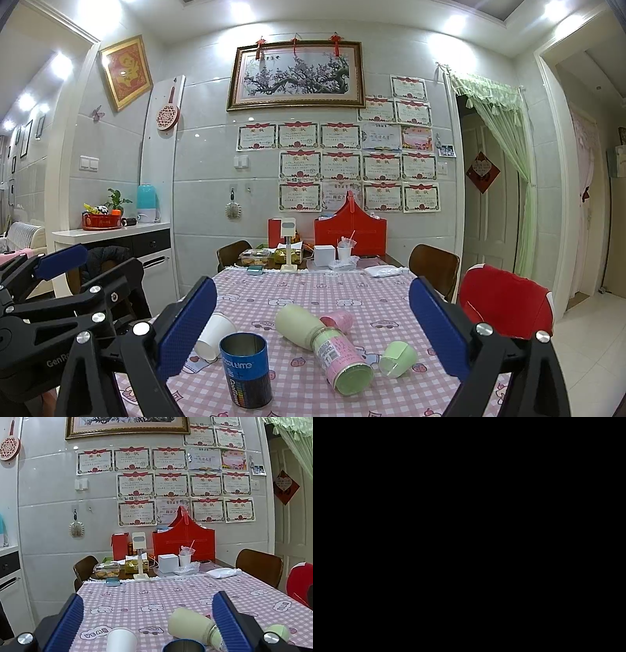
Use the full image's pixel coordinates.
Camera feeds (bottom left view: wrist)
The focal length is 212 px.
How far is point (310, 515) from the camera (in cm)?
183.5
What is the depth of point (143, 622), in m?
0.599
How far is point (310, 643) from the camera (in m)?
0.352
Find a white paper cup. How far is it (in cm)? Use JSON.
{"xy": [121, 650], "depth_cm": 37.9}
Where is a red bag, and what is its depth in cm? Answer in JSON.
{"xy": [184, 541], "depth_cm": 135.2}
